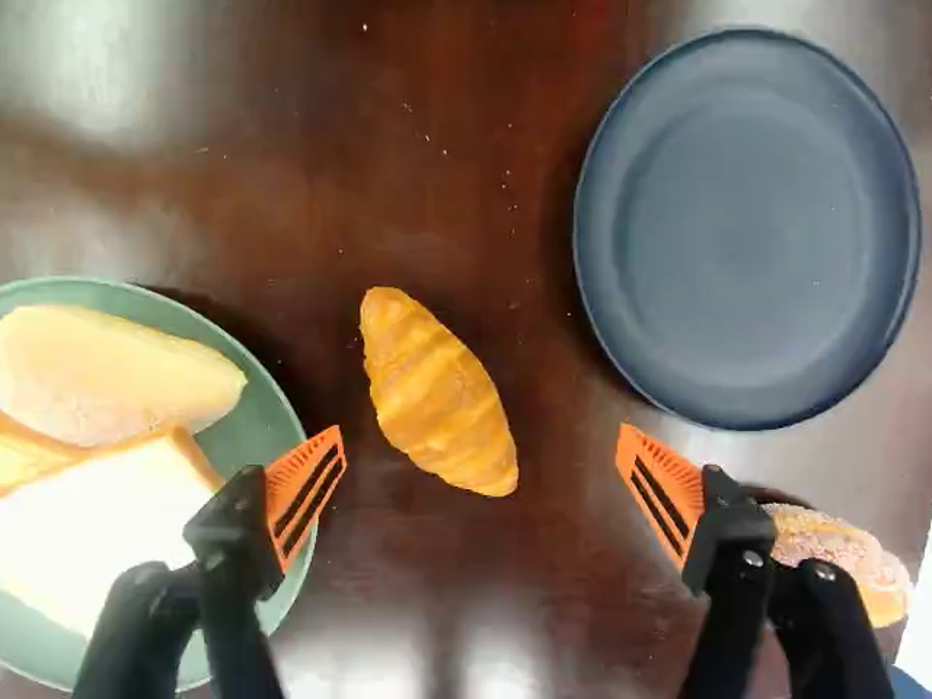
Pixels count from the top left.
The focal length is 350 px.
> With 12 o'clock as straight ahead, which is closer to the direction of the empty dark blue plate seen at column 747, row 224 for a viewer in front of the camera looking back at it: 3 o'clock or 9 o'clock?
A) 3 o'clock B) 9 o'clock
B)
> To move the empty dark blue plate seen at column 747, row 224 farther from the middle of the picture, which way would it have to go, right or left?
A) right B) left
A)
